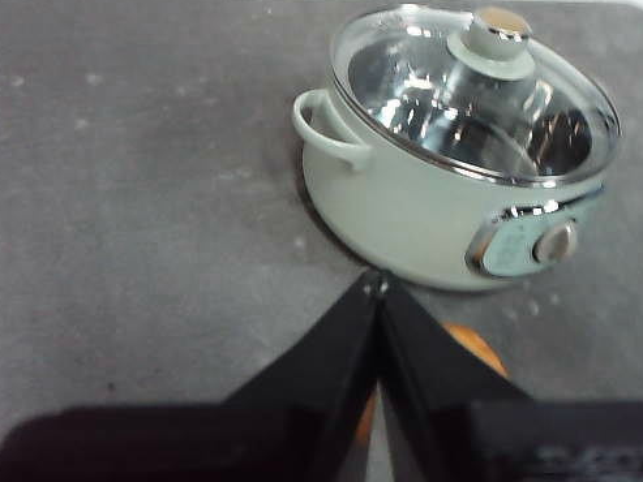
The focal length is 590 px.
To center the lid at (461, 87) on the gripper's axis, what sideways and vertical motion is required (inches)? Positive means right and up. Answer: [2.6, -1.2]
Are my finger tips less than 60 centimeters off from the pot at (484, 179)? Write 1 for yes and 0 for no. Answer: 1
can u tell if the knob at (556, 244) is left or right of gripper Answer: right
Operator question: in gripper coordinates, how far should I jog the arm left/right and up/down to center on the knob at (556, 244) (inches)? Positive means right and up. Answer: [4.9, -4.8]
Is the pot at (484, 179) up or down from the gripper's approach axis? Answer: down
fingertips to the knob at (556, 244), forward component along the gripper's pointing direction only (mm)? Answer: 254
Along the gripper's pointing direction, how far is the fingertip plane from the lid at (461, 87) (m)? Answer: 0.342
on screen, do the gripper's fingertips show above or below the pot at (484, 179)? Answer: below
